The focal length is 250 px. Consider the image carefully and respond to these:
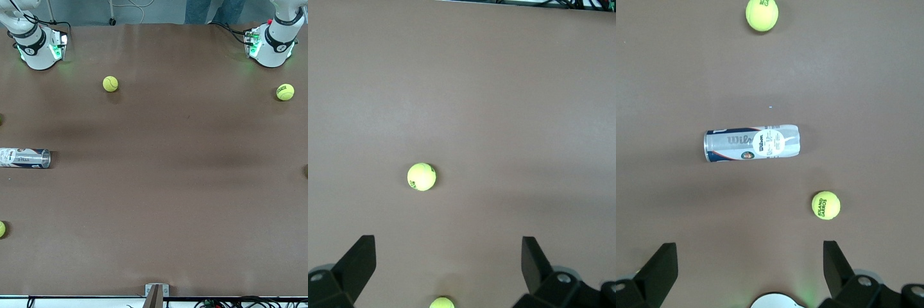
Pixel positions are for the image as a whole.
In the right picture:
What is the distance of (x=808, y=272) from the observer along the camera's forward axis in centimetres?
69.4

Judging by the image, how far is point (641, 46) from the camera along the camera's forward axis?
1.858 feet

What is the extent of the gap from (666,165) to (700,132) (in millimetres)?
125

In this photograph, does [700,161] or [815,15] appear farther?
[700,161]

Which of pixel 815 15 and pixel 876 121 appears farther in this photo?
pixel 876 121

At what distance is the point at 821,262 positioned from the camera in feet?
2.256

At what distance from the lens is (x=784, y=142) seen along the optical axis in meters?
0.548

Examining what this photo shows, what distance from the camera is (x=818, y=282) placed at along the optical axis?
0.700 meters

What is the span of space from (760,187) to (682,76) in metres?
0.331

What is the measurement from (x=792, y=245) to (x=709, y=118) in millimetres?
402

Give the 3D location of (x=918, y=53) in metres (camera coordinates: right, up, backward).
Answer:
(0.343, 0.235, -0.576)

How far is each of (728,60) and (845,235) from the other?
1.771 ft

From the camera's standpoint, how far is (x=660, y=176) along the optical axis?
631 mm

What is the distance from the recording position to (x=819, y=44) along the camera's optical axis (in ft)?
1.873

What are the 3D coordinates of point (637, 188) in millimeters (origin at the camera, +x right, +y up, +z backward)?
(-345, -89, -637)

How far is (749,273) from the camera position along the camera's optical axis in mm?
693

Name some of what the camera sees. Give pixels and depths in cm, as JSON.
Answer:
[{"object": "tennis can", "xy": [751, 143], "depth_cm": 54.5}]

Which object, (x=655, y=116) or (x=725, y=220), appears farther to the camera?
(x=725, y=220)
